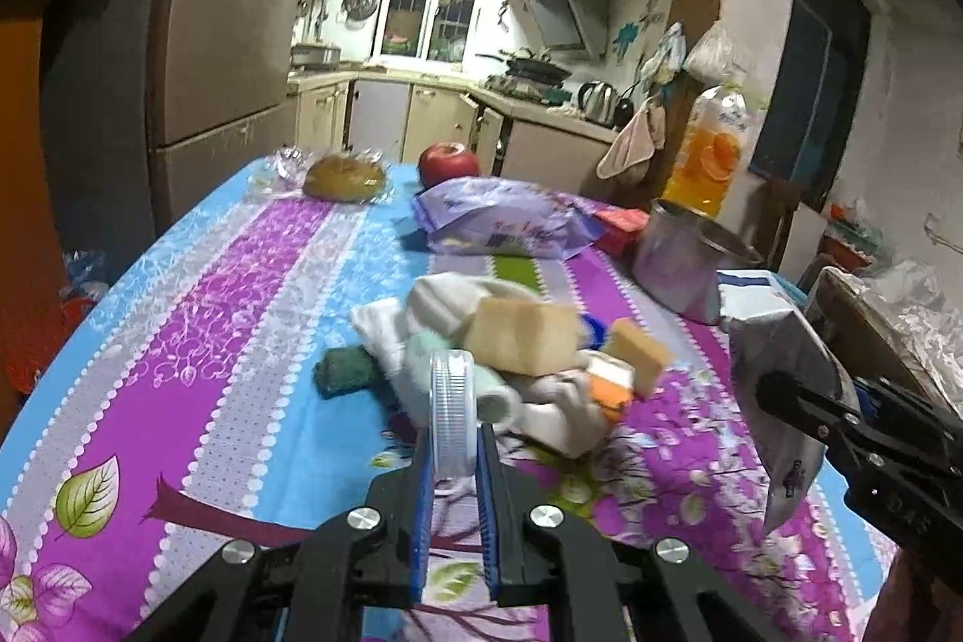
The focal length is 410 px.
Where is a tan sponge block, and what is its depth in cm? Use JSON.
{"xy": [520, 337], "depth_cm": 17.6}
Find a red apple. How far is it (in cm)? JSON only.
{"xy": [447, 160], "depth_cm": 45.1}
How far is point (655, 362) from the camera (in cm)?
25.2
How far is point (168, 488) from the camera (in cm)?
15.0
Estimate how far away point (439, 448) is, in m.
0.11
